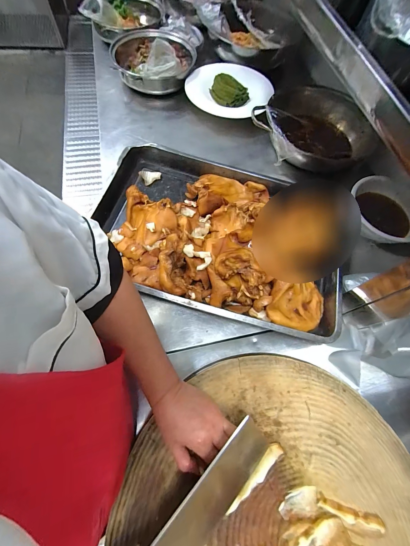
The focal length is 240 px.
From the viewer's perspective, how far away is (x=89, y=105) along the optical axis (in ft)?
7.480

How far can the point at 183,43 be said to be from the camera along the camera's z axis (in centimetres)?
83.7

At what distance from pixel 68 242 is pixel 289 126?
2.646ft

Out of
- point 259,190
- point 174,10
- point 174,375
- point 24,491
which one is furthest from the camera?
point 174,10

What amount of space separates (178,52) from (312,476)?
1245 mm

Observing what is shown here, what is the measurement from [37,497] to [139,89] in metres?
1.002

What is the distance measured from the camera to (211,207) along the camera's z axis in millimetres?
575

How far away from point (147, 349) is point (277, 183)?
534 millimetres

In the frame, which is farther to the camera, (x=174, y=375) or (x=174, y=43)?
(x=174, y=43)

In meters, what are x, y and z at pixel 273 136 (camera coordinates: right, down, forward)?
(0.194, -0.389, 0.675)

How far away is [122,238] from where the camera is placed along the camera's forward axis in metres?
0.564

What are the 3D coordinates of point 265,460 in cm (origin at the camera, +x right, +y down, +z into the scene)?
(8.9, 27.7, 35.1)

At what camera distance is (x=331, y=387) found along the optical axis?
40.6 centimetres

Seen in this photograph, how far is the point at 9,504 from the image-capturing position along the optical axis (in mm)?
124

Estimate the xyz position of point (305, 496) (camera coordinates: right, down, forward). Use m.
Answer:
(0.146, 0.326, 0.346)

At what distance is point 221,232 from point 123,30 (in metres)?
0.924

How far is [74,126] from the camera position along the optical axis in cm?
207.5

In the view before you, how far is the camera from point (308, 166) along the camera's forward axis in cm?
68.9

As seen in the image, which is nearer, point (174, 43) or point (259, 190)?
point (259, 190)

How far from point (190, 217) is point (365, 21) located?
0.431 metres

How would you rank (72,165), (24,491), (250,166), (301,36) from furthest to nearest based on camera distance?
(72,165) → (301,36) → (250,166) → (24,491)

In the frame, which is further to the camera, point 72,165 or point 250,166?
point 72,165

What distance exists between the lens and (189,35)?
86.4 cm
